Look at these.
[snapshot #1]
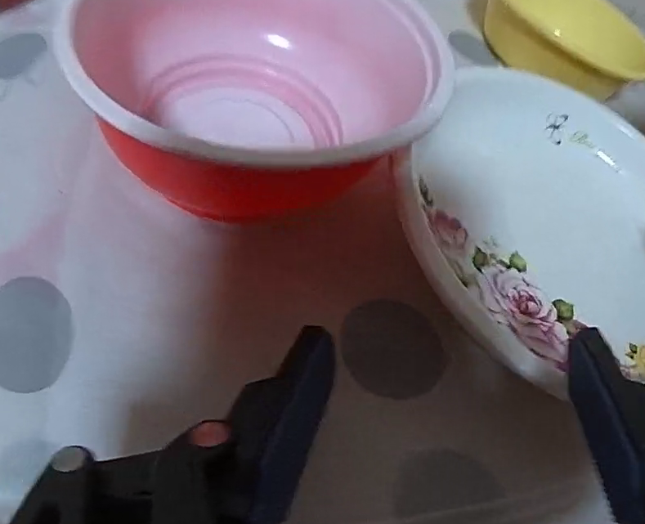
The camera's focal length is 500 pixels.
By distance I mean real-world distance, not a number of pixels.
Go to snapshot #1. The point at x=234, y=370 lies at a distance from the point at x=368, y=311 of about 4.4 centimeters.
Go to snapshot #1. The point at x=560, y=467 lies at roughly 13.0 centimeters from the camera.
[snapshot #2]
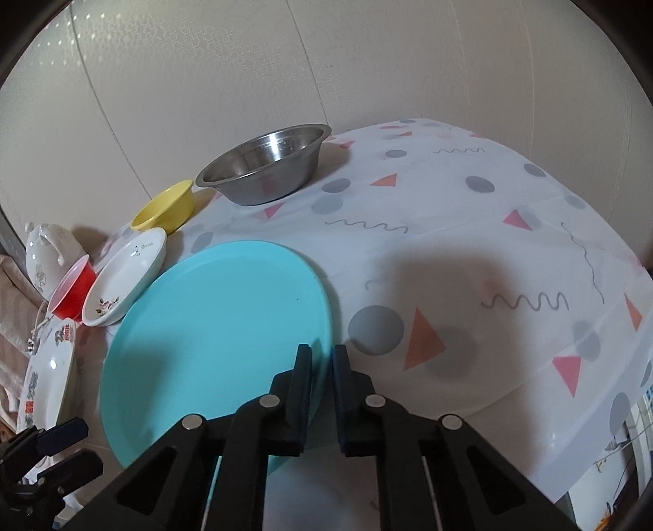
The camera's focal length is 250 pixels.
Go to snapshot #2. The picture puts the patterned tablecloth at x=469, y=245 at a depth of 15.2 centimeters.
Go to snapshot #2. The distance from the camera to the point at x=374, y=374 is 11.7 centimeters.
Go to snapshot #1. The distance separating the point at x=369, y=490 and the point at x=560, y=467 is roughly 6.0 centimeters.
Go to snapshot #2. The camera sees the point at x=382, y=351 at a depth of 12.4 centimeters.
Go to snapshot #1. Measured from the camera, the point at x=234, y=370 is 12.9 centimeters away.
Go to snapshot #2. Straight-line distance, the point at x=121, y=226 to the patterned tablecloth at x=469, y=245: 62.9 centimeters.
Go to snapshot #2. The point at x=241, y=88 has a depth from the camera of 33.0 centimeters.
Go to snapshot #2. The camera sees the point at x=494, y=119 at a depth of 46.4 centimeters.
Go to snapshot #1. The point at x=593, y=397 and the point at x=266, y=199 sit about 8.8 centimeters from each other.
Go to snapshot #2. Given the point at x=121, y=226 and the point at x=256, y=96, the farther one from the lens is the point at x=121, y=226.
